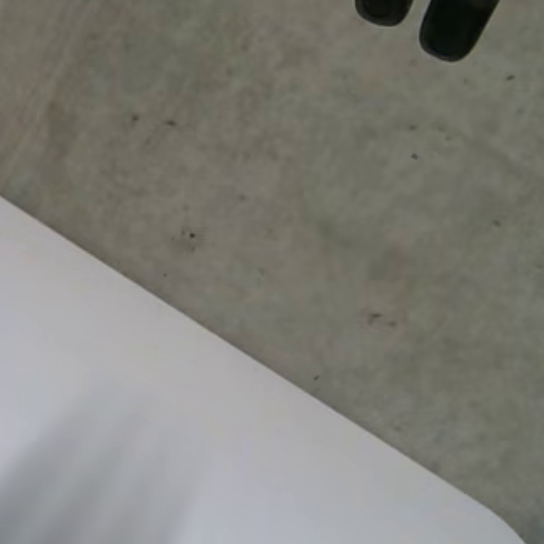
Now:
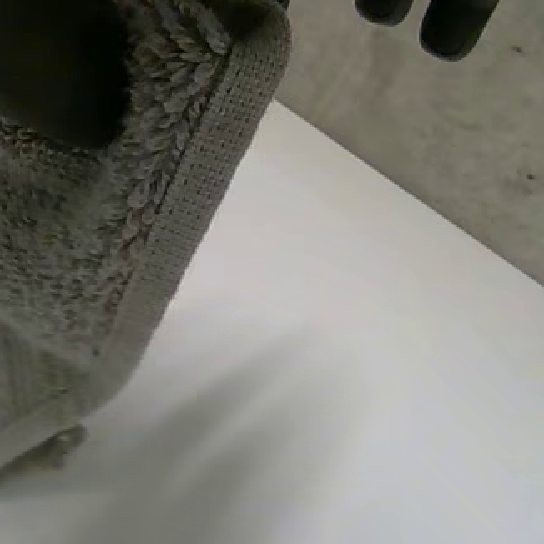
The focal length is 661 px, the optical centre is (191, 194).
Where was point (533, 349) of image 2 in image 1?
[190, 397]
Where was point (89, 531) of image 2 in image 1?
out of view
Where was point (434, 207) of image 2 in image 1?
[114, 267]
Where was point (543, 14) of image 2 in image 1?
[188, 93]
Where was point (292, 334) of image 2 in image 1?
out of view
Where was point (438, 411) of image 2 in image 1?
[90, 485]
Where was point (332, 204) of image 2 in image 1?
[6, 282]
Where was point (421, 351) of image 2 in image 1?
[80, 425]
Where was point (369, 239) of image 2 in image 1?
[41, 314]
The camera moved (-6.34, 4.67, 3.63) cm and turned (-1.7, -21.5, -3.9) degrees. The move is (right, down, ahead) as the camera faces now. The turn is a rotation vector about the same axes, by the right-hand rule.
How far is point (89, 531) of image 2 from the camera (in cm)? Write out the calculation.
Same point in image 1: out of view, so can't triangulate
Depth by eye ≈ 24.2 cm
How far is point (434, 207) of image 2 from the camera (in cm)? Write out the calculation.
Same point in image 1: (114, 267)
Lens distortion: small
With the camera's turn undone = (114, 267) rotated by (1.7, 21.5, 3.9) degrees = (362, 252)
Disparity in x = 362 - 434 = -72 px
Pixels from centre = 362 - 191 = 171 px
Depth = (focal length × move right - pixels from centre × move ahead) / disparity = (661 × (-6.34) - 171 × 3.63) / (-72) = (-4190.74 - 620.73) / (-72) = -4811.47 / (-72) = 66.8 cm
